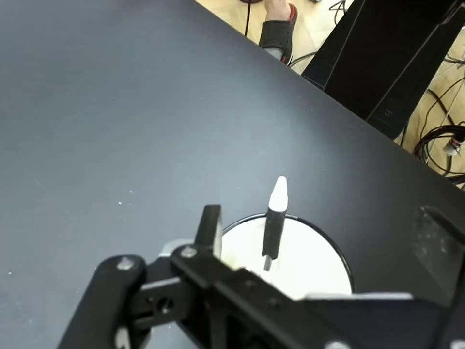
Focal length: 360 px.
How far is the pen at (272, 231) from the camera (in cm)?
22.0
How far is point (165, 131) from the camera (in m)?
0.333
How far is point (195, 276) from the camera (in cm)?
10.3
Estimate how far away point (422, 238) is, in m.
0.151
